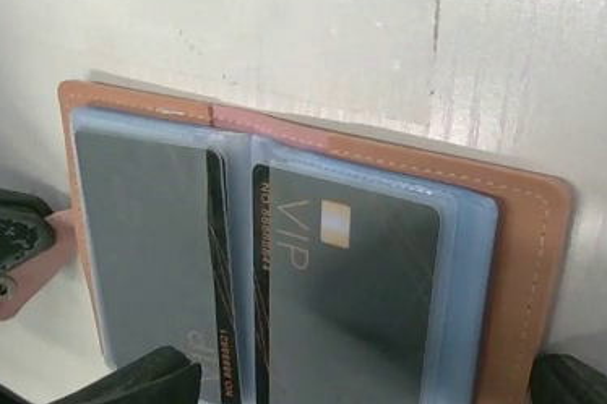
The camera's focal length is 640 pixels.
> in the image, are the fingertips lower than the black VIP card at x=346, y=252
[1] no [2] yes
[2] yes
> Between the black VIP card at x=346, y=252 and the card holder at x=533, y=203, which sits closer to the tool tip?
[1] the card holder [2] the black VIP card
[2] the black VIP card
